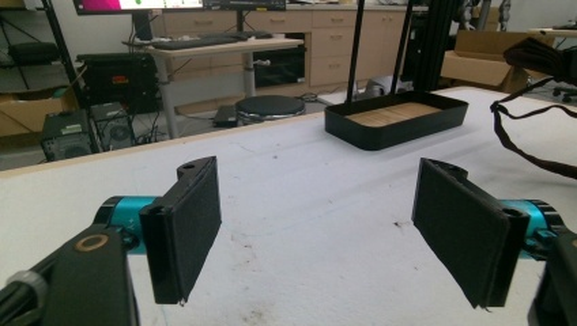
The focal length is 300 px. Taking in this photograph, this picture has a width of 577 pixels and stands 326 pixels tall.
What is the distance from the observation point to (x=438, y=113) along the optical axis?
382mm

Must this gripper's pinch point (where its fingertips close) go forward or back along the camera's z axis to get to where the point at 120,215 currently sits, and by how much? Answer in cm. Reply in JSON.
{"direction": "back", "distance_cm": 4.0}

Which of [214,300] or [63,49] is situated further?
[63,49]

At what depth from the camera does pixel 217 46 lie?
1.366 m

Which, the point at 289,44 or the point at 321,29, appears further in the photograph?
the point at 321,29

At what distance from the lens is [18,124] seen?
6.071 feet

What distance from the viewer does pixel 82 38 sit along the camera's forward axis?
238.0cm

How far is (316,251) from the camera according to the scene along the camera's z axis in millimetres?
205

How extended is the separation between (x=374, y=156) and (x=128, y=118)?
1.458 metres

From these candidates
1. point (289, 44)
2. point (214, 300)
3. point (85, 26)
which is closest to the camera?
point (214, 300)

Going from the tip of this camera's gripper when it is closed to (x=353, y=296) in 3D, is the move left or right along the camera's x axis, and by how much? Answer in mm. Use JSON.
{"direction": "right", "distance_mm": 28}

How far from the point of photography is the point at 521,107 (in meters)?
0.497

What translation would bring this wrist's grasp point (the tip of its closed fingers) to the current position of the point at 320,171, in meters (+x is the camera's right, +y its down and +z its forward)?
(0.023, 0.001, 0.193)

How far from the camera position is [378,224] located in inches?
9.07

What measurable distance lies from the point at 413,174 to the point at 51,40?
2965mm

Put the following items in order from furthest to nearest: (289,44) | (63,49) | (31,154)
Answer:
(63,49) > (31,154) > (289,44)

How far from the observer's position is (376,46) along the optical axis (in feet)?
9.622

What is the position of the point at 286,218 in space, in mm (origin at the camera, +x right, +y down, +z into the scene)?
(-2, 44, 239)

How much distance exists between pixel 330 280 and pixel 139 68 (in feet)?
7.932

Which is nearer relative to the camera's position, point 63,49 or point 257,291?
point 257,291

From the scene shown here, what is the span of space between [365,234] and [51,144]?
54.74 inches

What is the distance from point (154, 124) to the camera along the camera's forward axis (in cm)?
219.4

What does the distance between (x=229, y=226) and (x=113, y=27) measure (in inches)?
113.55

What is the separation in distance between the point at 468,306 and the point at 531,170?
219 mm

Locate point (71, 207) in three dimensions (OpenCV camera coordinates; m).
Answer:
(-0.189, 0.038, 0.255)

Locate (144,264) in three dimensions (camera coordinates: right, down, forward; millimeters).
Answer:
(-96, 67, 196)

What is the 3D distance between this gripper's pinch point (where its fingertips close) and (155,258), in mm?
63
